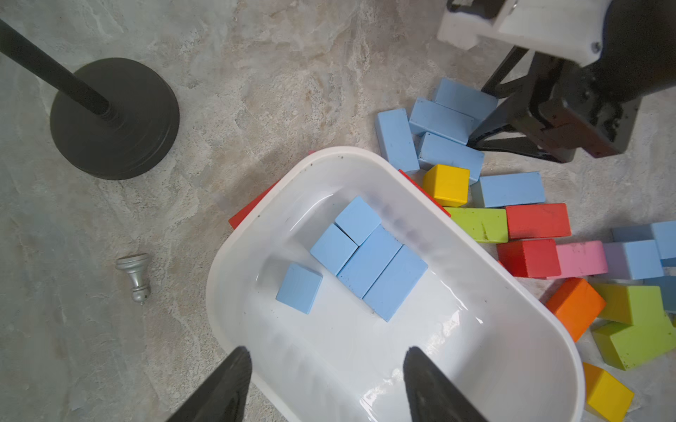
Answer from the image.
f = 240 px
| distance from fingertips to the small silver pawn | 19.6 cm. |
